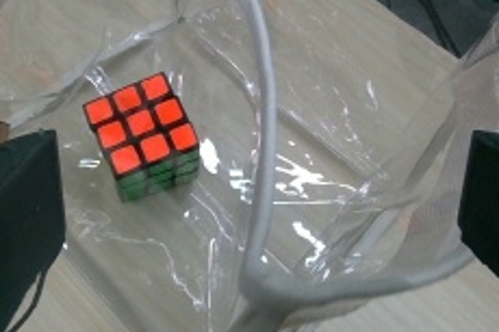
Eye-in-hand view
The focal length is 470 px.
**Tell me the width of the cube in the real world. (Unit: meters) Tell me briefly.**
About 0.054 m.

**What is the distance between the camera and the cube? (Unit: meters) Tell me briefly.**
The depth is 0.288 m.

